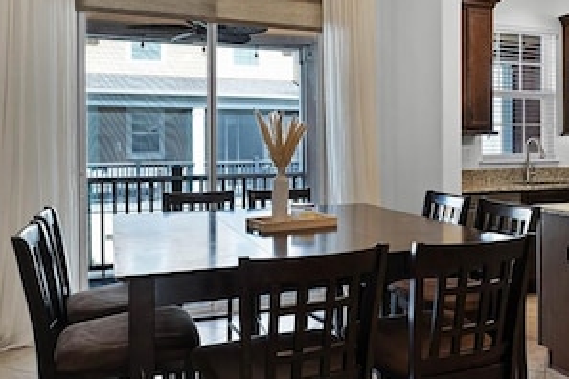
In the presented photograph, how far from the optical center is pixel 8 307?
3941mm

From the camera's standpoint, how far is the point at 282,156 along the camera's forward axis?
8.59 feet

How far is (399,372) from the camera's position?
6.13 ft

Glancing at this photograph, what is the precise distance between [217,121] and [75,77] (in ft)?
3.41

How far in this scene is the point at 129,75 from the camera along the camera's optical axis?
4.52m

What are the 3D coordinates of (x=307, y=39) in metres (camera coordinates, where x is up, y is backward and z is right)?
(1.24, -4.89, 0.20)

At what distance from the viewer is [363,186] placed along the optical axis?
4708 millimetres

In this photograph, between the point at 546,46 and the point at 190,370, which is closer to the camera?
the point at 190,370

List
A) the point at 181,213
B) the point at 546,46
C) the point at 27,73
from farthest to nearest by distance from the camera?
1. the point at 546,46
2. the point at 27,73
3. the point at 181,213

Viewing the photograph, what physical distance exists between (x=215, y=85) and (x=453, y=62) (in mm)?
1799

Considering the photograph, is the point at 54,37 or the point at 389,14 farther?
the point at 389,14

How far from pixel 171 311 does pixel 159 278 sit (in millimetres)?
662

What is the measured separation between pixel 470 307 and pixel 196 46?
3.09 meters

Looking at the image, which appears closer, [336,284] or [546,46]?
[336,284]

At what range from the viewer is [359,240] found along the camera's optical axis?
229 centimetres

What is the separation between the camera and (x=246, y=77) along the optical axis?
15.9 ft

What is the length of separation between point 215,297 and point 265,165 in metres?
3.29

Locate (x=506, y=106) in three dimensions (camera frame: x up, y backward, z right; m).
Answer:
(0.79, -5.48, 2.12)

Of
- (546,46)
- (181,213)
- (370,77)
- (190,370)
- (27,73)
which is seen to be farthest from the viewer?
(546,46)

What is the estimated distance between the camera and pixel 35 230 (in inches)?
83.5

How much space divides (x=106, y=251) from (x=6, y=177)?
1342 mm

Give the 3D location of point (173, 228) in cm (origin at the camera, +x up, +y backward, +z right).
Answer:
(-16, -268, -46)

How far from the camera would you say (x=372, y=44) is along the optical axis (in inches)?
185
